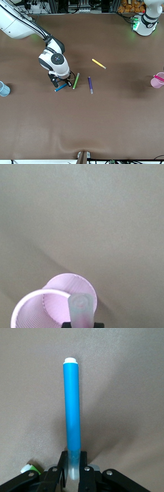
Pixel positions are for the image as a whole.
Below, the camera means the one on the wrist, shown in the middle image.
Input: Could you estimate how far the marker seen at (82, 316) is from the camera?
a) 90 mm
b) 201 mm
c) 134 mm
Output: c
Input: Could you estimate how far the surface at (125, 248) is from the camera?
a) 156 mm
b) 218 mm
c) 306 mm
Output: c
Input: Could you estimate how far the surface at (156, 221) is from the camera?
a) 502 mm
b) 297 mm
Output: b
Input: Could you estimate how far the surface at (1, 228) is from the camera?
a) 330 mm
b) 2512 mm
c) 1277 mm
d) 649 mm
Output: a
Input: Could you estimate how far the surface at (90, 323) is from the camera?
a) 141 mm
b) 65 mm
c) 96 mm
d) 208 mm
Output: a
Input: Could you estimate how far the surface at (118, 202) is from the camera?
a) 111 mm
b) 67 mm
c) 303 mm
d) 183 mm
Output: c
